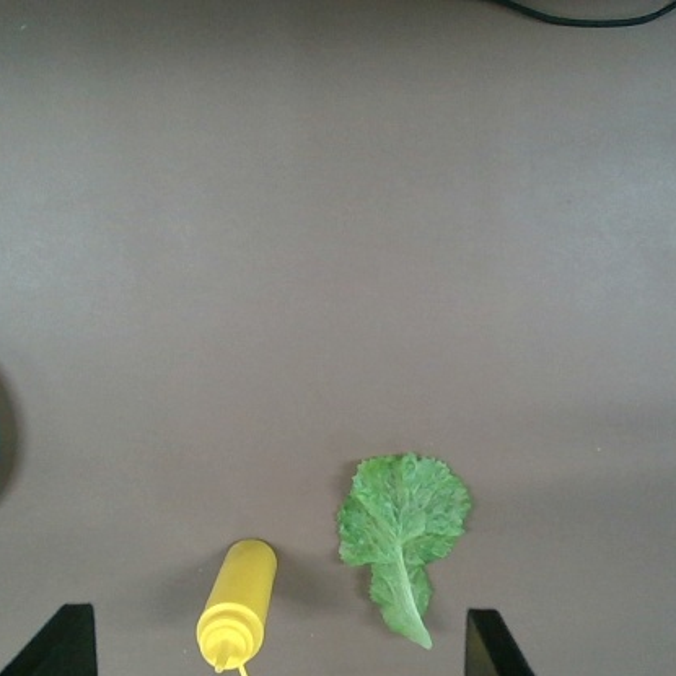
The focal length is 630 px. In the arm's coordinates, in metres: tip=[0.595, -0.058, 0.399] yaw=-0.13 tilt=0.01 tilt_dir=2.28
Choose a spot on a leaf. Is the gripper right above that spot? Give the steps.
Leaf: pixel (401, 526)
Going straight down, the gripper lands at: (313, 411)
Offset right in the image: about 0.076 m
Offset up in the image: about -0.101 m
Image right, in the arm's axes = (cos(yaw), sin(yaw)) = (cos(-0.13), sin(-0.13)) = (0.992, -0.130)
Image up, in the arm's axes = (-sin(yaw), cos(yaw)) = (0.130, 0.992)
Move = offset right * image right + offset up * image up = 0.076 * (0.992, -0.130) + (-0.101) * (0.130, 0.992) = (0.062, -0.110) m
Goal = tip + move = (0.595, -0.058) + (0.062, -0.110) = (0.657, -0.168) m
Length of the move = sqrt(0.062^2 + (-0.110)^2) = 0.126 m
Lined up (within 0.02 m)? 0.126 >= 0.02, so no
